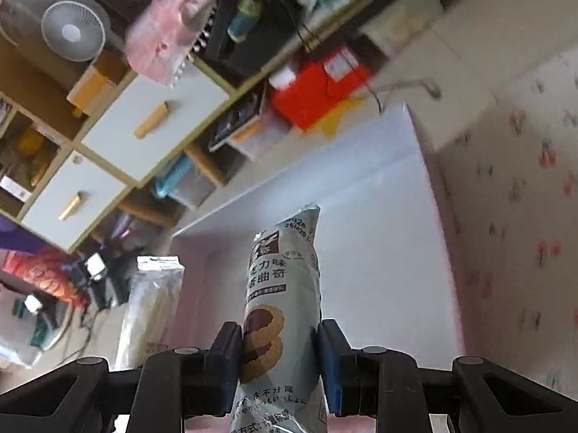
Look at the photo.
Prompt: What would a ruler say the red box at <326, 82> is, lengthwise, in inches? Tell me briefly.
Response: 8.9 inches end to end.

